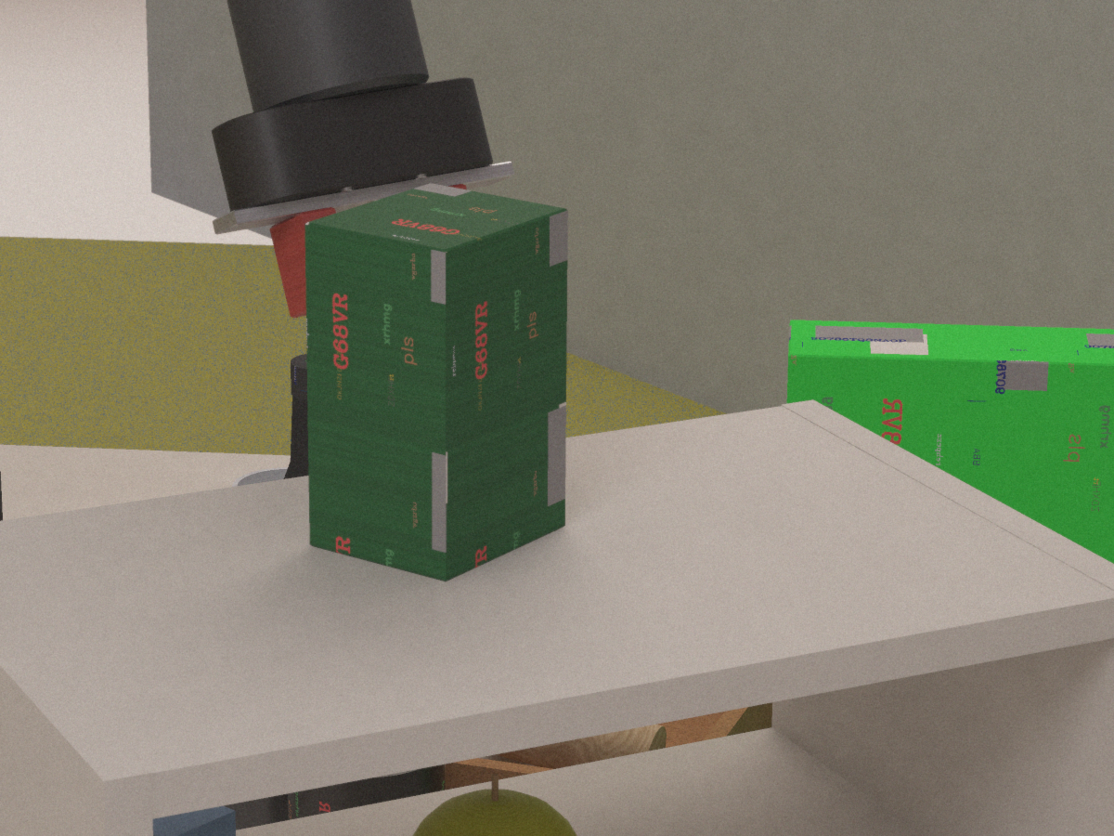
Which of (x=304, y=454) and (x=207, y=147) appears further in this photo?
(x=207, y=147)

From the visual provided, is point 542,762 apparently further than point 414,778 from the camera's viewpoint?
Yes

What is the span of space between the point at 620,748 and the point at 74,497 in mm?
687

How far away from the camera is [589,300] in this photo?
5.74 metres

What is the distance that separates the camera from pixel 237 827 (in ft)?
5.81

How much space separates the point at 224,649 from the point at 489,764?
0.50 meters

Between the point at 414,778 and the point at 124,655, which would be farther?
the point at 414,778

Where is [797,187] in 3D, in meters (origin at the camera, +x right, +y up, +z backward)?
(0.365, 0.350, -5.268)

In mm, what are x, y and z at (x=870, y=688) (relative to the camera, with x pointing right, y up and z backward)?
(129, -111, -1425)

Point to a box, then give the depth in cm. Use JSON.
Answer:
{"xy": [436, 378], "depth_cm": 123.7}

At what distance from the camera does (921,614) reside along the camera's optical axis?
4.041 feet

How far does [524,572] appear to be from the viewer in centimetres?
126.9

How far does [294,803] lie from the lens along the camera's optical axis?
1.62 metres

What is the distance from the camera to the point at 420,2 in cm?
597.3

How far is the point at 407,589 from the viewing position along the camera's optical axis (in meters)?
1.25

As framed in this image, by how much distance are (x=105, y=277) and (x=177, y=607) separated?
16.610ft

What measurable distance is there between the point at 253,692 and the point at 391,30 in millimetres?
331

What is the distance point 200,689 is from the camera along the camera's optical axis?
1160 millimetres
